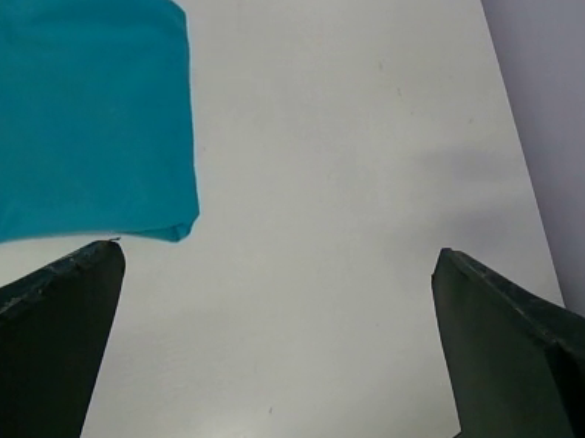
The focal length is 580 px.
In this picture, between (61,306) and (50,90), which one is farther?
(50,90)

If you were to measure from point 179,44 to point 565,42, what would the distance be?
61.5 cm

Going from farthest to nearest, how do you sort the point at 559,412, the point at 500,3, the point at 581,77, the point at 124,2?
1. the point at 500,3
2. the point at 581,77
3. the point at 124,2
4. the point at 559,412

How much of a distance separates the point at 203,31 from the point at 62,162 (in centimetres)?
18.7

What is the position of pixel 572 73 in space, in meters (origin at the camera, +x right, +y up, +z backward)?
(0.396, 0.207, -0.798)

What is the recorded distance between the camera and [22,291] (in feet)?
0.353

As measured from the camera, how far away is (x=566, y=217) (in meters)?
0.835

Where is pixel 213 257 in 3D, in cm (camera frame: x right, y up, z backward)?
(-6.0, -2.9, -44.7)

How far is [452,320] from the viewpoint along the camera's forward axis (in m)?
0.131

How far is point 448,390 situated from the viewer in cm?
60.7

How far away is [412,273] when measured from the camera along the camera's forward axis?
0.605 meters

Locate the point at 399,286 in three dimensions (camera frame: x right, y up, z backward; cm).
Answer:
(10.9, -6.8, -58.8)

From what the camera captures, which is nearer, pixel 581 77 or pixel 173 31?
pixel 173 31

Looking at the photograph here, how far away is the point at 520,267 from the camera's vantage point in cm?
76.2

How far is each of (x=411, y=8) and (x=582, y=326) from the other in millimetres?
687

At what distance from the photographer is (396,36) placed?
67.4 centimetres

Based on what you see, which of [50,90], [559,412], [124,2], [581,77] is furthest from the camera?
[581,77]

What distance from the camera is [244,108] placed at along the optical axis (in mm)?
495

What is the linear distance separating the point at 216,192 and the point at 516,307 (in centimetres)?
37.6

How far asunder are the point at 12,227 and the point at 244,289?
182 millimetres

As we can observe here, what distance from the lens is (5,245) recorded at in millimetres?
349

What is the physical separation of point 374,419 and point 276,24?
0.378m

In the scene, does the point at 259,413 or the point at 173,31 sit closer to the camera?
the point at 173,31
